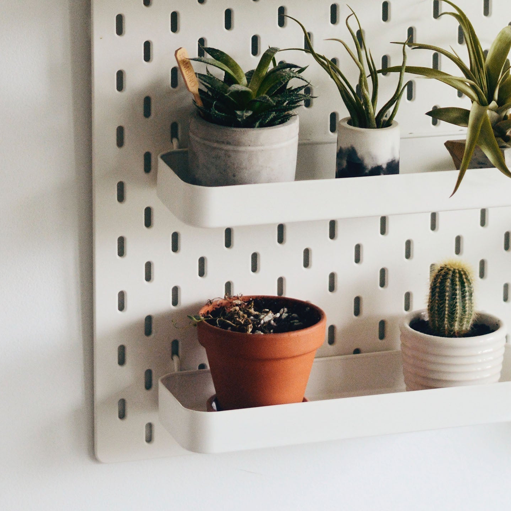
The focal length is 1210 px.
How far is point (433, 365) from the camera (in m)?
0.903
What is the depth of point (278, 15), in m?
0.895
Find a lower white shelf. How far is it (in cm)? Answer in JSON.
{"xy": [346, 405], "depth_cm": 86.6}
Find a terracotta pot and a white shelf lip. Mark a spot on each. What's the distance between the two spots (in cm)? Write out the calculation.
Terracotta pot: at (261, 362), depth ≈ 85.0 cm
White shelf lip: at (344, 194), depth ≈ 83.8 cm
Difference in the image plane ≈ 13.1 cm
Depth difference = 85.0 − 83.8 = 1.2 cm
Straight-line distance = √(difference in the image plane² + depth difference²) = √(13.1² + 1.2²) = 13.2 cm
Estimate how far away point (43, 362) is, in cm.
91.3
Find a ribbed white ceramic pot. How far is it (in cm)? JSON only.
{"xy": [451, 355], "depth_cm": 89.7}
